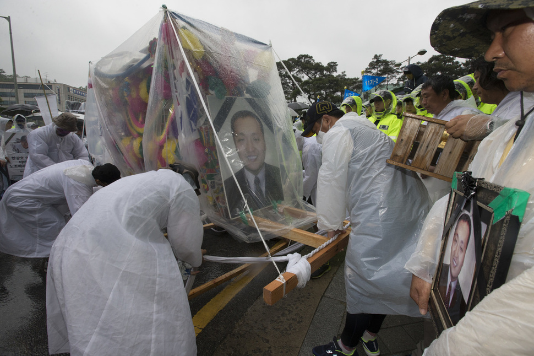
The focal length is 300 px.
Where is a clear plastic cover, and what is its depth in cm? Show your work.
Pixel: (201, 119)
Edge pixels: (119, 47), (314, 219)
Apparent size = √((314 − 119)² + (219 − 47)²) = 260 px
Real size ≈ 168.3 cm
Distance = focal length × real size / apparent size = 300 × 168.3 / 260 = 194.2 cm
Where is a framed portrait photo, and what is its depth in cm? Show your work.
Pixel: (474, 246)
Edge pixels: (438, 334), (495, 185)
Apparent size = √((495 − 438)² + (334 − 185)²) = 160 px
Real size ≈ 42.7 cm
Distance = focal length × real size / apparent size = 300 × 42.7 / 160 = 80.1 cm
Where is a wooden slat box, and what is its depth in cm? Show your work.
Pixel: (428, 148)
Edge pixels: (397, 137), (469, 161)
Apparent size = √((469 − 397)² + (161 − 137)²) = 76 px
Real size ≈ 36.5 cm
Distance = focal length × real size / apparent size = 300 × 36.5 / 76 = 144.1 cm
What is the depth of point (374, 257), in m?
1.499
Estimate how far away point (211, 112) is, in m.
1.782
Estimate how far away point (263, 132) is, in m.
1.999
